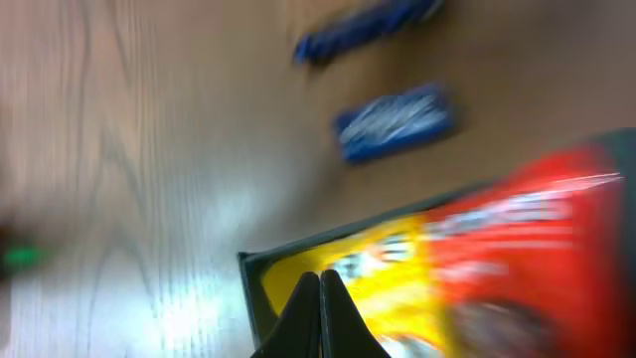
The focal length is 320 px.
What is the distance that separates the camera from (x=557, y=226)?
152 mm

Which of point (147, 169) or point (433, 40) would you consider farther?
point (147, 169)

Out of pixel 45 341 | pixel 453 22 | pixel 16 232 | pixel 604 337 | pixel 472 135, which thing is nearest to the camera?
pixel 604 337

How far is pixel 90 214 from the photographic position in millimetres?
325

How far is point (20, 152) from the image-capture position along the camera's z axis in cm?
37.7

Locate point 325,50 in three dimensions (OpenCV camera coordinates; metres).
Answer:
(0.009, -0.110, 0.278)

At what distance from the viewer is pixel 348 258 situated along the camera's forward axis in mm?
186

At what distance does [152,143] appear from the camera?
32.8 cm

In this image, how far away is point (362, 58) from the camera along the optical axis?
290mm

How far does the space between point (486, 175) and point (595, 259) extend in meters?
0.100

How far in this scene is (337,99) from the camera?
0.286m

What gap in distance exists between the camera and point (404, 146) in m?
0.259

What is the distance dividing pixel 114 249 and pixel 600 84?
0.431 metres

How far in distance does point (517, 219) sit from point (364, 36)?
19.3 centimetres

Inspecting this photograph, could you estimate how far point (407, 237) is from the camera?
0.577 feet

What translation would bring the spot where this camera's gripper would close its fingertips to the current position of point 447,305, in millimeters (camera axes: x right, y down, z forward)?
(68, 31, 69)

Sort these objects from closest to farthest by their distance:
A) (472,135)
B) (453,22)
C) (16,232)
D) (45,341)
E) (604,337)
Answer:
(604,337)
(472,135)
(453,22)
(45,341)
(16,232)

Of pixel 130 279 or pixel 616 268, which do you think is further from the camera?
pixel 130 279

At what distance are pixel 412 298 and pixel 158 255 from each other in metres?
0.230

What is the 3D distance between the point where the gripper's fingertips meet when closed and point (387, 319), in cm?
9.6

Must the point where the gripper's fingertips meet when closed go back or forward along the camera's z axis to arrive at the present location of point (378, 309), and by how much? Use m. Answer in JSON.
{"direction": "forward", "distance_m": 0.080}

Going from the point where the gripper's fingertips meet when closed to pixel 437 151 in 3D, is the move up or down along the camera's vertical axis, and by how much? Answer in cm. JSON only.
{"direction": "up", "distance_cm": 5.5}

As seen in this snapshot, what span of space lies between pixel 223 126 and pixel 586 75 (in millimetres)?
301

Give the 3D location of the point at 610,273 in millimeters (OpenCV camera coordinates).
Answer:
(134, 44, 145)

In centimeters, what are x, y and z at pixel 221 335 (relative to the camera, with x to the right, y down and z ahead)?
(-7.6, 12.7, 25.8)

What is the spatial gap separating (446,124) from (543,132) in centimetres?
7.1

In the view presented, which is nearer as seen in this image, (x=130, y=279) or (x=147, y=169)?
(x=130, y=279)
